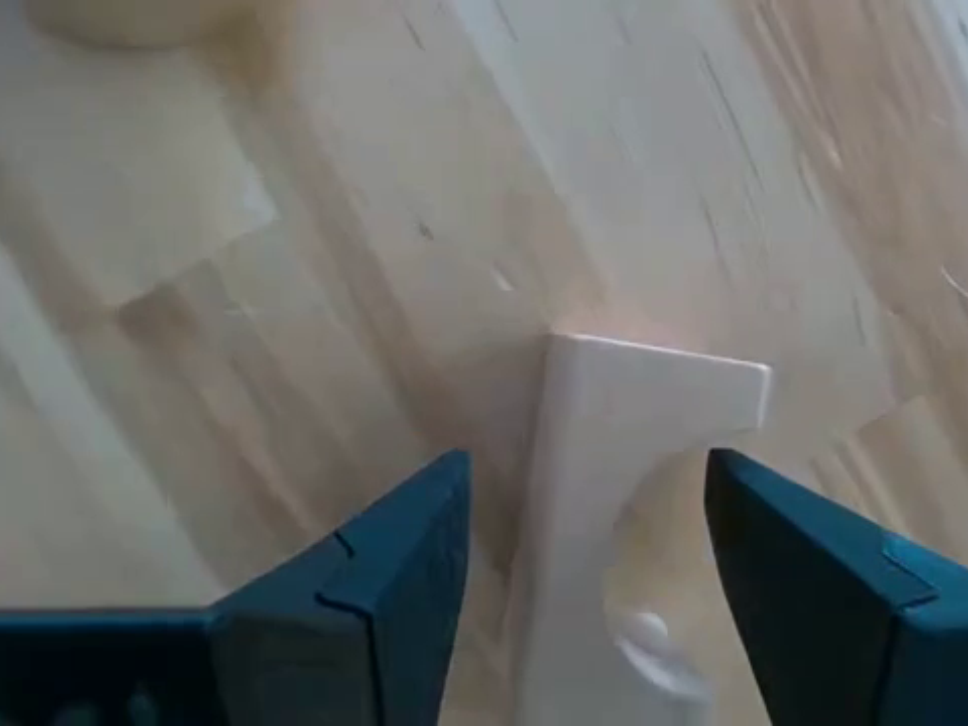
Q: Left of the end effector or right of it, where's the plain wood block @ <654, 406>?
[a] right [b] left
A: a
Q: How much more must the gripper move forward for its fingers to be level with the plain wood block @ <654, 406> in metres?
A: 0.013 m
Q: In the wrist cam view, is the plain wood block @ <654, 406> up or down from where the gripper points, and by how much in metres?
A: up: 0.007 m
